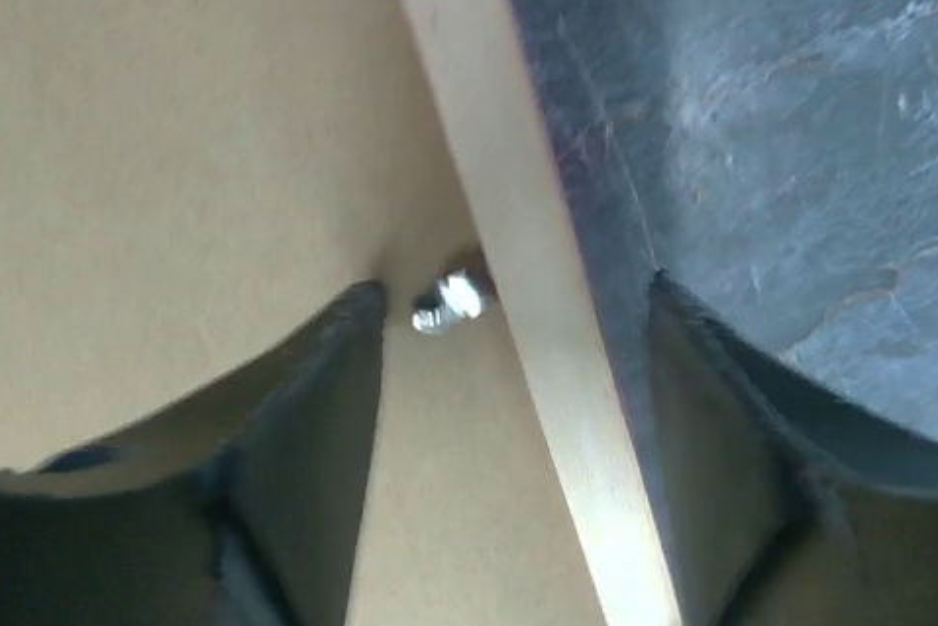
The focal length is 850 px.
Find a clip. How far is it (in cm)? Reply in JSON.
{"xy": [450, 299], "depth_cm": 15.7}
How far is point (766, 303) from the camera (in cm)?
16.6
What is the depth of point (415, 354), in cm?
16.4
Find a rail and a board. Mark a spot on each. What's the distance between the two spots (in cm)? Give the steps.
Rail: pixel (452, 4), depth ≈ 13.6 cm
Board: pixel (30, 63), depth ≈ 14.6 cm
Offset in the image plane ≈ 7.4 cm
Depth offset = 14.6 - 13.6 = 1.0 cm
Distance = sqrt(offset in the image plane^2 + depth offset^2) = sqrt(7.4^2 + 1.0^2) = 7.5 cm
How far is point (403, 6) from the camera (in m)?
0.142
